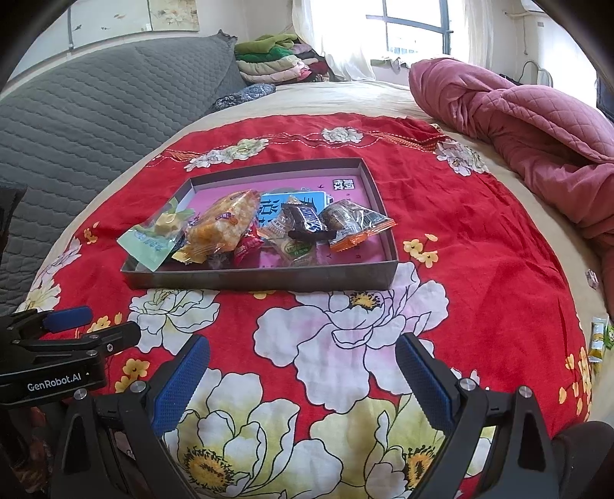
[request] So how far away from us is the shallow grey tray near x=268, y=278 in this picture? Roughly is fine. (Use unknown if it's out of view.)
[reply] 202 millimetres
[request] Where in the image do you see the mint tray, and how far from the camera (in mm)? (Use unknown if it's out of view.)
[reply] unknown
